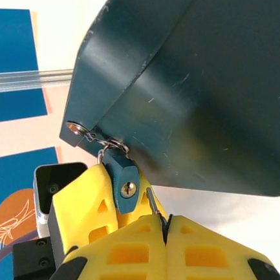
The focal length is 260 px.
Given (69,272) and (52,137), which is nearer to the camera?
(69,272)

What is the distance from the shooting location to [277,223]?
0.627 ft

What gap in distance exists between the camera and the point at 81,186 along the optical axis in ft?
0.418

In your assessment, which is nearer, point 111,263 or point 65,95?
point 111,263

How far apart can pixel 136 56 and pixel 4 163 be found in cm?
80.1

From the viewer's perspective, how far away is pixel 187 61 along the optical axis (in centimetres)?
6.2

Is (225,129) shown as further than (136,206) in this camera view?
No

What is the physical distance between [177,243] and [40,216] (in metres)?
0.153

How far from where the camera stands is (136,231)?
0.079m

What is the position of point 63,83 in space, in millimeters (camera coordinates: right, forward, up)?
(-257, 879, 190)

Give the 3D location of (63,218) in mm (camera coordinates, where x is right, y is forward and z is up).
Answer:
(-35, 122, -37)

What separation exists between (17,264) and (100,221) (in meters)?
0.077

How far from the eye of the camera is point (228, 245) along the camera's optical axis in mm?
68

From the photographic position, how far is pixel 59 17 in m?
0.655

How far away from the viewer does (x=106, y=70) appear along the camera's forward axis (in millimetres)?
67

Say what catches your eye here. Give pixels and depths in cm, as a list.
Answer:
- tin [229, 81]: 6.4 cm
- thin key [151, 204]: 12.9 cm
- small blue-grey padlock [121, 178]: 11.7 cm

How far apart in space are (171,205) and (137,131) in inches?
12.14

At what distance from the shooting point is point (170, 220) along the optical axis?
0.085 metres
